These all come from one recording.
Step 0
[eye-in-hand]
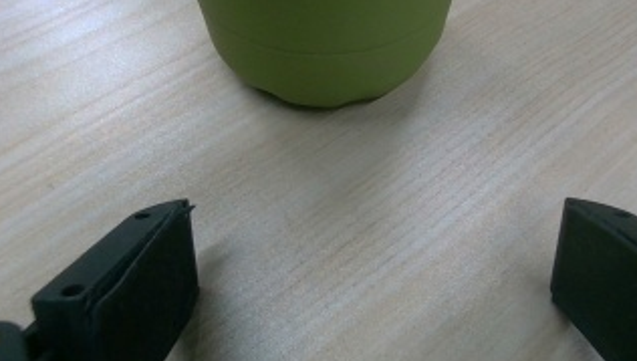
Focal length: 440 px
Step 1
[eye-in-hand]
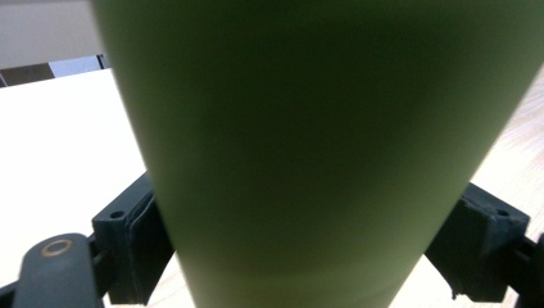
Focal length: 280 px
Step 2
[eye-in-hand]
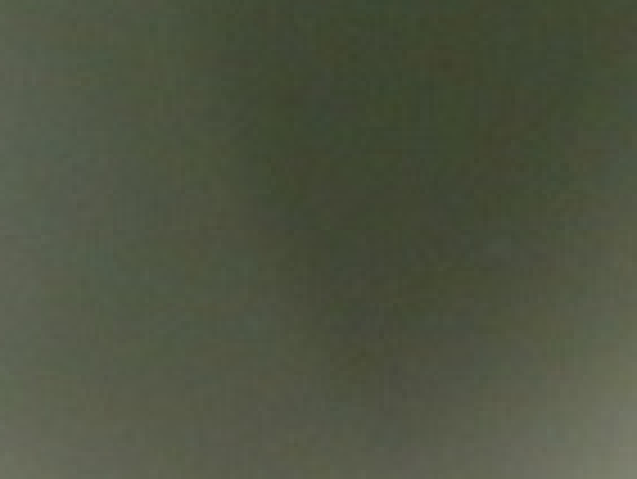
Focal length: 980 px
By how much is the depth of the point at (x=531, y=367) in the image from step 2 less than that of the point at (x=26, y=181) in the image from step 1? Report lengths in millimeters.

149

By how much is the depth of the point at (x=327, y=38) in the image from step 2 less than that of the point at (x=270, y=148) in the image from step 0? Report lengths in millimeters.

81

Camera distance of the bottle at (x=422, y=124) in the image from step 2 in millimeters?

45

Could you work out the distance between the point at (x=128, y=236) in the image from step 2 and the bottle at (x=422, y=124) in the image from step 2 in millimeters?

15

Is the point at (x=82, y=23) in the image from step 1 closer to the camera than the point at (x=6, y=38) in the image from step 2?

No.

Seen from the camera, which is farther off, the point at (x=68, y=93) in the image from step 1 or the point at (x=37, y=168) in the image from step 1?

point at (x=68, y=93) in the image from step 1

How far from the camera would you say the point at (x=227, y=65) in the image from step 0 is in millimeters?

138

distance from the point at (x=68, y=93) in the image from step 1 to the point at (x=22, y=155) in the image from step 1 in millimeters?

120

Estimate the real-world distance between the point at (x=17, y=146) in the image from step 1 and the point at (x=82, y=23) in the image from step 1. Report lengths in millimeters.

1328

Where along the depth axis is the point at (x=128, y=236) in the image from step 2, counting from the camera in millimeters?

48

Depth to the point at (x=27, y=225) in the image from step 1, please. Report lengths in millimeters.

174

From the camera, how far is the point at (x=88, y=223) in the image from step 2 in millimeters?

48

